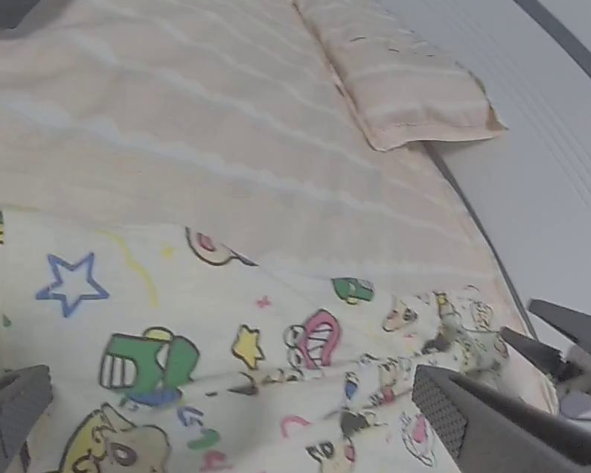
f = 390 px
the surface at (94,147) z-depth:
7 in
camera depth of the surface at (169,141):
9 in
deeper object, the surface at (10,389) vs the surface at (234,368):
the surface at (234,368)
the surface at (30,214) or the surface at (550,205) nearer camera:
the surface at (30,214)
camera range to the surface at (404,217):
21 in
